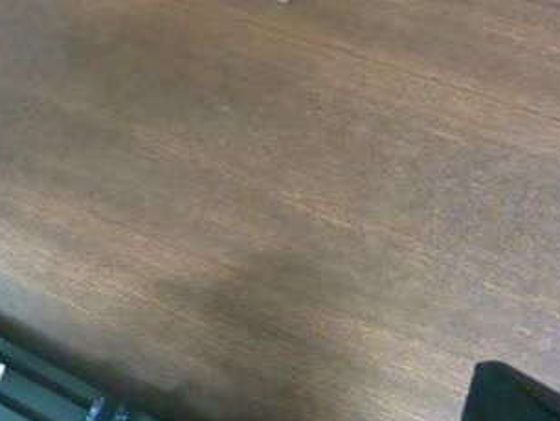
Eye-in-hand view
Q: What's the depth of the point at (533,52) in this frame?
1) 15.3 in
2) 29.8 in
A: 1
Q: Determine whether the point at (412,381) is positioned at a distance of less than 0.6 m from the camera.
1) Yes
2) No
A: 1
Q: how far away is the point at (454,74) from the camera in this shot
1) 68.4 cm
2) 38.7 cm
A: 2
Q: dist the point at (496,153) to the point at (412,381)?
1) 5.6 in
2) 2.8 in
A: 1
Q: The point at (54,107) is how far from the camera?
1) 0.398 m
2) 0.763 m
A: 1
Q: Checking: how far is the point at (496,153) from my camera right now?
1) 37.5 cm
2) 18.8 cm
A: 1
